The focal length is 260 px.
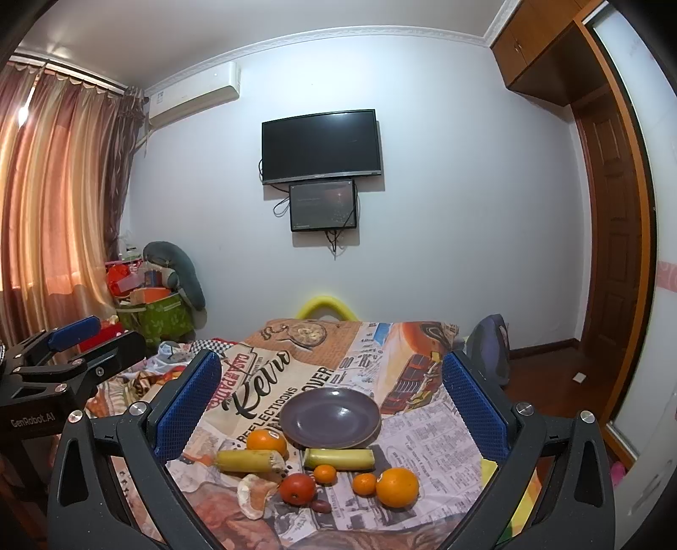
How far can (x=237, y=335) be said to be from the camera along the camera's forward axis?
5.813ft

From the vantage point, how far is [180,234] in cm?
170.0

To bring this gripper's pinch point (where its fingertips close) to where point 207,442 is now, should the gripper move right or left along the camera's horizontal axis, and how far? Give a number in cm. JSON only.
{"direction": "left", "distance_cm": 22.1}

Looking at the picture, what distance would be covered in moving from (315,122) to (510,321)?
1871 mm

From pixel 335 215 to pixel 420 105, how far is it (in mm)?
954

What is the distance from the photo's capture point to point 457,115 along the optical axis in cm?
133.2

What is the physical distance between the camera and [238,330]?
176.4 cm

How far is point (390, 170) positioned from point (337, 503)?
1586 millimetres

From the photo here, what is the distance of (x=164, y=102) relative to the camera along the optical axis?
4.600ft

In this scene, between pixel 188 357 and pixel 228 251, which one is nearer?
pixel 188 357

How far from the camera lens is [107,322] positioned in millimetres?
893

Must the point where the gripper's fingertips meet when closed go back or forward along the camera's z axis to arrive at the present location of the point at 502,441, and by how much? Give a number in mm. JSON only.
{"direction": "back", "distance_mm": 70}

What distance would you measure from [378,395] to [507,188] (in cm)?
161.0

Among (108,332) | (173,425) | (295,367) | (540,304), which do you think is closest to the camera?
(173,425)

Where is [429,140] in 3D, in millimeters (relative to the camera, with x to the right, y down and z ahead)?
(620, -877, 1397)

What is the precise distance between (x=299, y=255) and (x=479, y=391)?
1.573 meters

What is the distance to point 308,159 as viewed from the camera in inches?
56.91

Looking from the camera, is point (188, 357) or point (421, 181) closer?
point (188, 357)

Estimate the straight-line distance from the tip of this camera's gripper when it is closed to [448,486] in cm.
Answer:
34.6

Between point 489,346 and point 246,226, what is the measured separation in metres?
1.710

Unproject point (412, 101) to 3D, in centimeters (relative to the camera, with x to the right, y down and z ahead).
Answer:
(53.2, -116.5, 135.7)

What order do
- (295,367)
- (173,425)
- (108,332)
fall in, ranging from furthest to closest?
1. (108,332)
2. (295,367)
3. (173,425)

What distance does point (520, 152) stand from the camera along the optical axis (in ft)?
4.291

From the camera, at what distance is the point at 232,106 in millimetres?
1498

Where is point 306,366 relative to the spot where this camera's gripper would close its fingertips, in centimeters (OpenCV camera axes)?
(-6.6, 20.1, 56.4)

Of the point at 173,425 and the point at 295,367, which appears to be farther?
the point at 295,367

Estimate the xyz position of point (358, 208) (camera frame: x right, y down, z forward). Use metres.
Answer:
(0.165, -0.431, 1.529)
